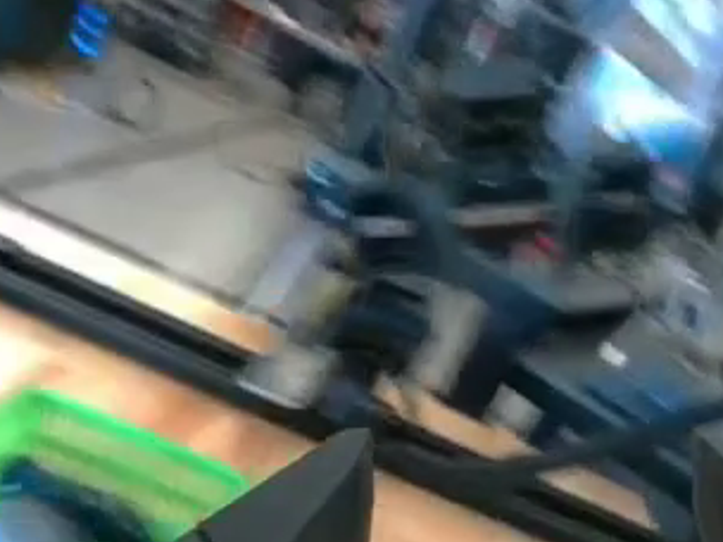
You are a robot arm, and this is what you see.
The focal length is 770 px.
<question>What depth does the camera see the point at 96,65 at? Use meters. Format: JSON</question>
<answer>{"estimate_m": 4.40}</answer>
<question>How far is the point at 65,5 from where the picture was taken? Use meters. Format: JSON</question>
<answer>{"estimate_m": 4.19}</answer>
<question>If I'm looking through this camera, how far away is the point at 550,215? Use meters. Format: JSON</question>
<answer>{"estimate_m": 0.46}</answer>
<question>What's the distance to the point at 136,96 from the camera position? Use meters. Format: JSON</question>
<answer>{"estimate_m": 4.45}</answer>
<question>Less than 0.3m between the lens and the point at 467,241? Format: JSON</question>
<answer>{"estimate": false}</answer>
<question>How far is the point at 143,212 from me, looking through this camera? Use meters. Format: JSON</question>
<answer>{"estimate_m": 3.27}</answer>
